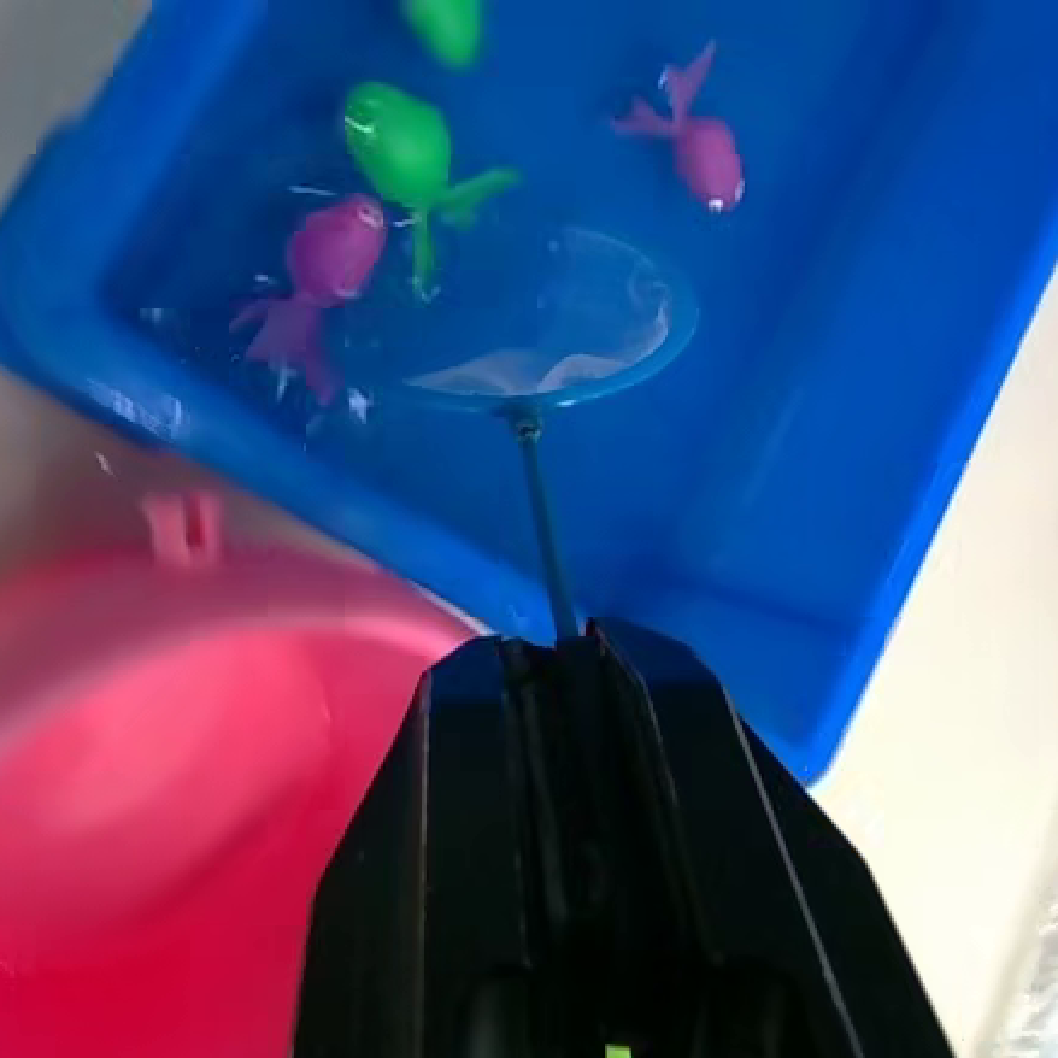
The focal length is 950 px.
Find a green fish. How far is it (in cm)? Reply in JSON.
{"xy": [406, 148], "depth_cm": 18.0}
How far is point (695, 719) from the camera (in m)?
0.069
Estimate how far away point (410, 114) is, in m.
0.179
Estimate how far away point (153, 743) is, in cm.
18.7
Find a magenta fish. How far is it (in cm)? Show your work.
Location: (333, 249)
Edge pixels: (276, 370), (376, 203)
Size in pixels = √((376 - 276)² + (370 - 203)²) = 195 px
Physical size ≈ 3.8 cm
Depth = focal length × physical size / size in pixels = 950 × 3.8 / 195 = 18.5 cm
